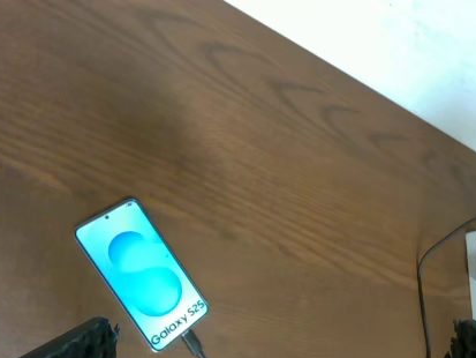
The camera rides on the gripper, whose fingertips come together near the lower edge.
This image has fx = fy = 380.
Let me know the depth of the phone. Roughly is fine. Spell it out.
=> Fifteen inches.
Looking at the image, does the phone sit to the right of the end effector?
=> No.
